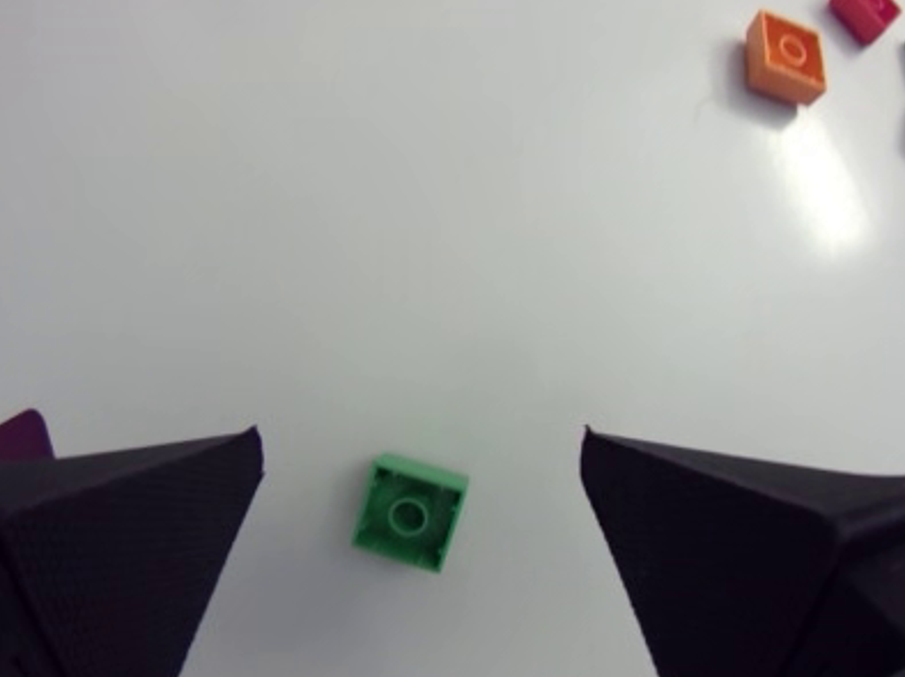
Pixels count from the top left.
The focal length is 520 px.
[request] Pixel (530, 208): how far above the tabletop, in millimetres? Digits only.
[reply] 0
